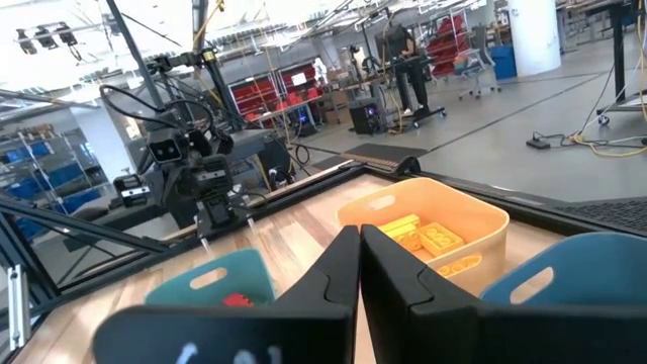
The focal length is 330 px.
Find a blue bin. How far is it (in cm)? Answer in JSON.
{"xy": [501, 52], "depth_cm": 531.5}
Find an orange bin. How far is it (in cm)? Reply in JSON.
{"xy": [470, 264], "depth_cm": 30.8}
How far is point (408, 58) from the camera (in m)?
4.64
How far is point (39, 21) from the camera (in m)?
3.85
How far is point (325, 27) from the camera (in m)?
4.84
